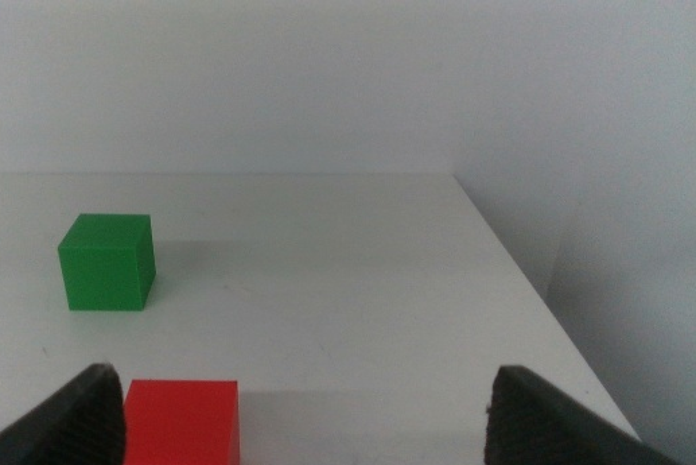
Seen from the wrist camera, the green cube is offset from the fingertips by 117 mm to the left.
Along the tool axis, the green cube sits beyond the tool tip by 272 mm.
